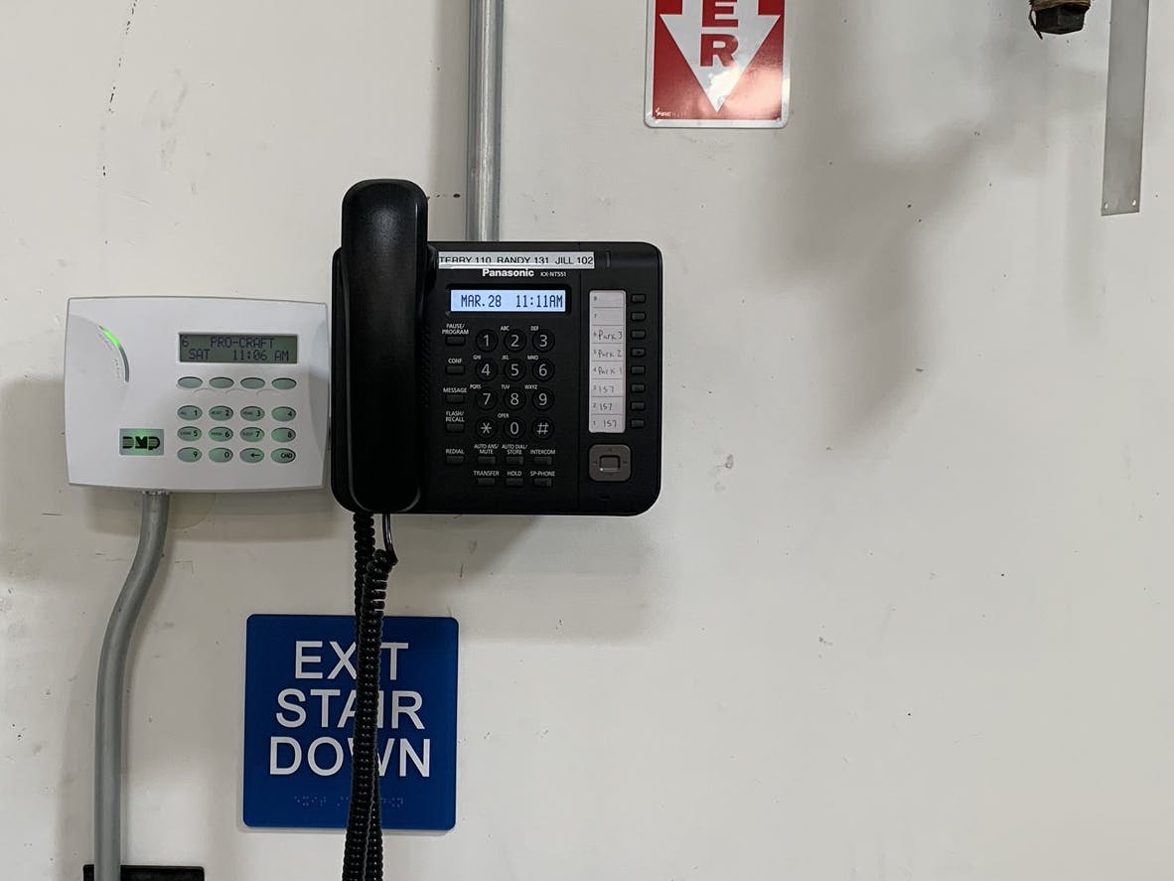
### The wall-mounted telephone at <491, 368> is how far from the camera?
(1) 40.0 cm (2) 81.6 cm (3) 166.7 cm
(2) 81.6 cm

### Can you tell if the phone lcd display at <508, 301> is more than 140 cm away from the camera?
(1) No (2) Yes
(1) No

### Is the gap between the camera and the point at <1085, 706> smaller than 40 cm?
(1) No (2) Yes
(1) No

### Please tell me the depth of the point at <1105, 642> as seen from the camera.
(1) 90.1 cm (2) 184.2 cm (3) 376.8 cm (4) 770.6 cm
(1) 90.1 cm

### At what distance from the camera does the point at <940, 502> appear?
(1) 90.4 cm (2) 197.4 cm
(1) 90.4 cm

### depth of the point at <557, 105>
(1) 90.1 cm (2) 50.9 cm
(1) 90.1 cm

